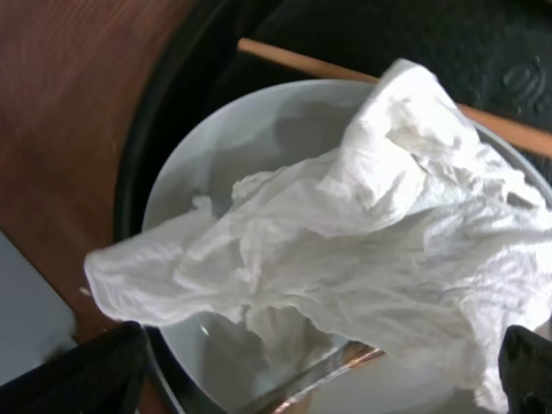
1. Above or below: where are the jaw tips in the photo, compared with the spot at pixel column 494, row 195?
In the photo, the jaw tips are below the spot at pixel column 494, row 195.
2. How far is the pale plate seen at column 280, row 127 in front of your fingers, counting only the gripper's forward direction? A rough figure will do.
Estimated 0.07 m.
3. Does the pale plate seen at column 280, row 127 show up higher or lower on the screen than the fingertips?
In the photo, the pale plate seen at column 280, row 127 appears higher than the fingertips.
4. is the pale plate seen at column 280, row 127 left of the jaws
Yep.
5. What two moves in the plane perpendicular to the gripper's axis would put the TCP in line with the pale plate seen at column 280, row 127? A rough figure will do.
Move the gripper 0.02 m to the left and 0.04 m up.
